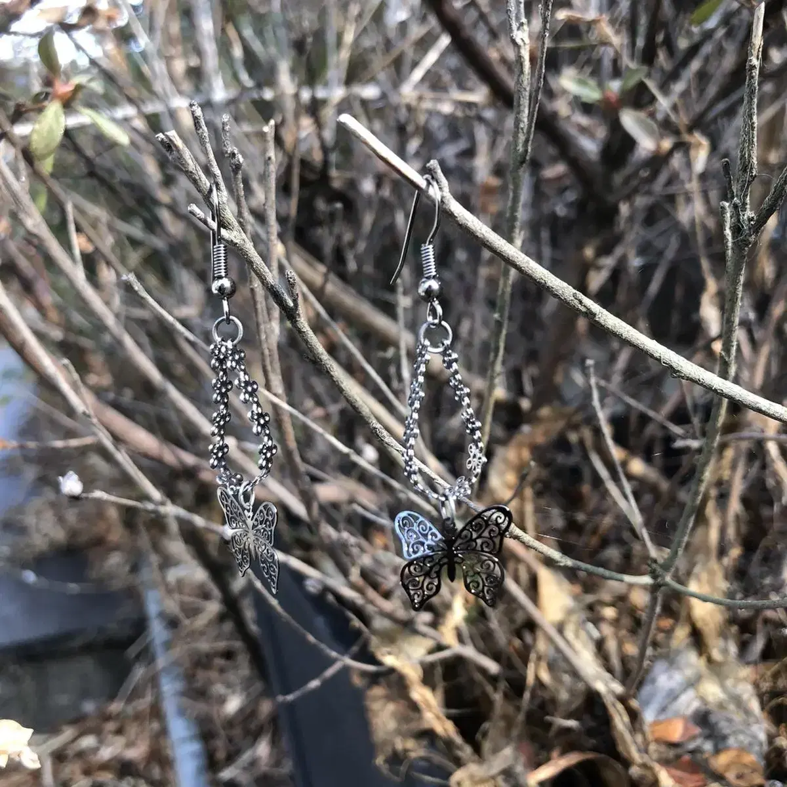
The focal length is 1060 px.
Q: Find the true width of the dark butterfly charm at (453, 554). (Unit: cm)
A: Somewhere near 1.6 centimetres.
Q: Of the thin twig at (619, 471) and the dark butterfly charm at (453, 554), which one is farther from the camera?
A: The thin twig, I'd say.
